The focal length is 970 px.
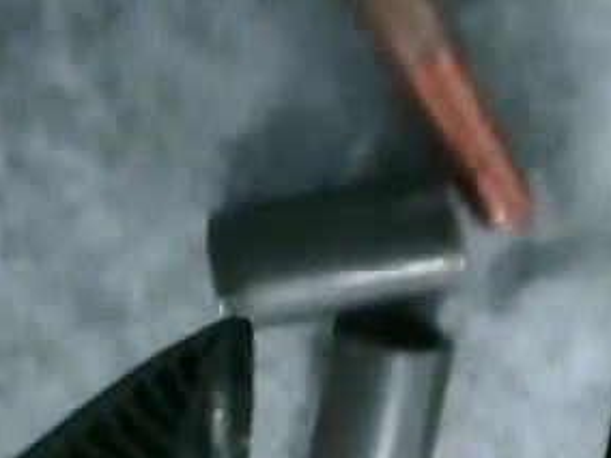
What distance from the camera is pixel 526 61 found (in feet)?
0.452

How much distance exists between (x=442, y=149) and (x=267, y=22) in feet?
0.102

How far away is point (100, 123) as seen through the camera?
5.57 inches

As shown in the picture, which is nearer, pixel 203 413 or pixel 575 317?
pixel 203 413

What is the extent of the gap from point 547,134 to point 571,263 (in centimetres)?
2.0

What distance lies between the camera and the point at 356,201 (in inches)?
5.18

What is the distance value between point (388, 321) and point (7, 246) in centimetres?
5.7

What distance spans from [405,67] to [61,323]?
0.064 m

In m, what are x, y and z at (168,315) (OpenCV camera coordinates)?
(-0.020, 0.013, 0.147)

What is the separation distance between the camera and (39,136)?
14.2cm

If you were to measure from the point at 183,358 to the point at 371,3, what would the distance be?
5.3cm

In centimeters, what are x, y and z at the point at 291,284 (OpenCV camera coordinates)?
(-0.2, 0.7, 13.0)

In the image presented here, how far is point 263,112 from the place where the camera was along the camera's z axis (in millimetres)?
140

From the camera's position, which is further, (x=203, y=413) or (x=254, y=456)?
(x=254, y=456)

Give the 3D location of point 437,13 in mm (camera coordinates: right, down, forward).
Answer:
(19, -31, 137)

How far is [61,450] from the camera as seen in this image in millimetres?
100

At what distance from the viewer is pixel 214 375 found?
0.115m

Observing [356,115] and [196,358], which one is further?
[356,115]

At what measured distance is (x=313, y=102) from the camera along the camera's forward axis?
0.459 ft

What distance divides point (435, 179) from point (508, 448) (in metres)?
0.045

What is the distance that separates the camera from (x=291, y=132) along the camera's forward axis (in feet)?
0.462
